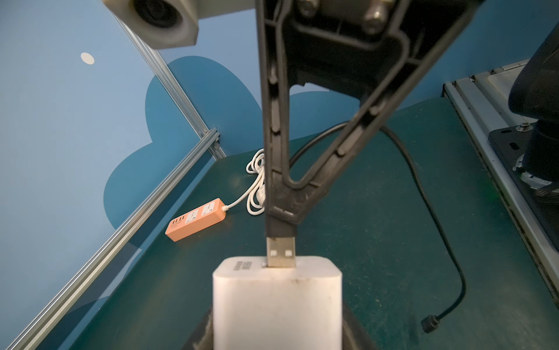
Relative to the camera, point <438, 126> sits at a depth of 36 centimetres.
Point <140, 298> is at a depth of 39 centimetres.
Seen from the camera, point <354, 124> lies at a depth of 6 centimetres.
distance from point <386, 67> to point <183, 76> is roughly 70 centimetres
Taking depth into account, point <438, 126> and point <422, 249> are 25 centimetres apart.
